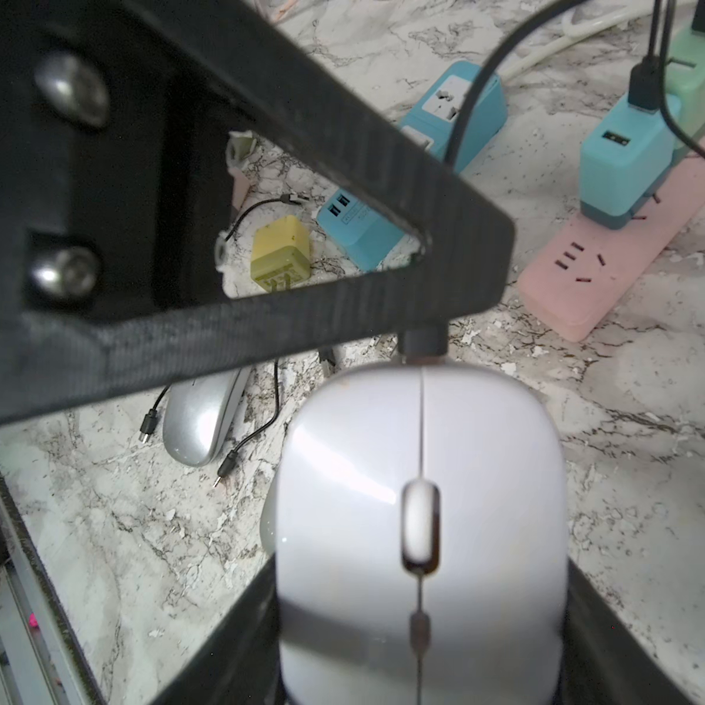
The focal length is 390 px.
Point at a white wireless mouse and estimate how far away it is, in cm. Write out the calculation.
Pixel: (420, 480)
Edge pixels: (276, 536), (566, 532)
Apparent span = √((566 − 276)² + (536 − 532)²) = 290 px
Physical span ≈ 5.3 cm
Depth = focal length × physical span ÷ apparent span = 390 × 5.3 ÷ 290 = 7.1 cm
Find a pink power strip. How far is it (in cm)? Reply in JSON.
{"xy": [592, 260], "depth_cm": 20.6}
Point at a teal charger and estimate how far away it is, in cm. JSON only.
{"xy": [361, 231], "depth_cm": 27.0}
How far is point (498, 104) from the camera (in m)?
0.283
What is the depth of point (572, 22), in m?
0.305
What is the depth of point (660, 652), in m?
0.164
